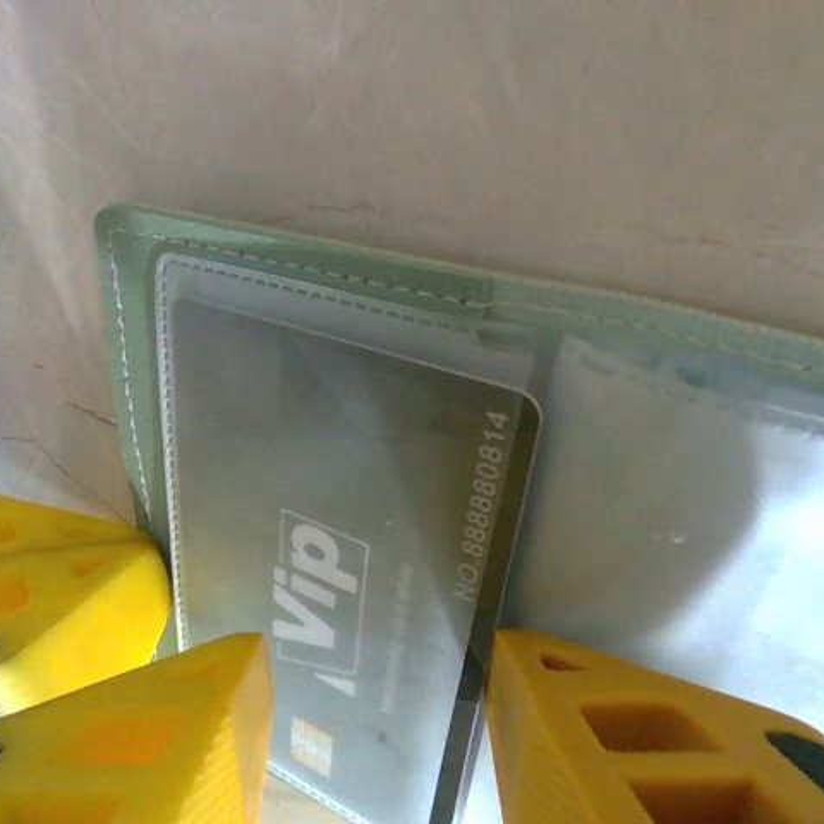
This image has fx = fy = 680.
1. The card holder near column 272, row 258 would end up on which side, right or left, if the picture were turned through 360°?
left
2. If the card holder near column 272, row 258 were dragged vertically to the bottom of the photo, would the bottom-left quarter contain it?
yes
